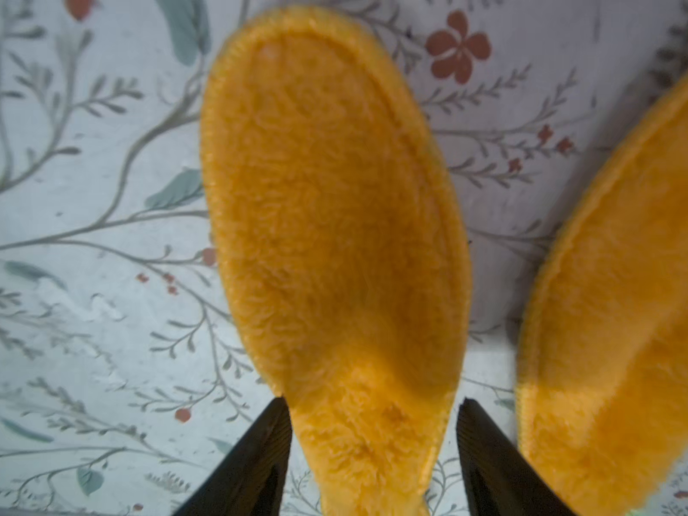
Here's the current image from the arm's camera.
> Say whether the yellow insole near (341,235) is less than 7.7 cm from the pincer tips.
yep
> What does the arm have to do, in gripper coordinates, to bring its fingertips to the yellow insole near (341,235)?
left: 1.0 cm / up: 5.4 cm / forward: 1.7 cm
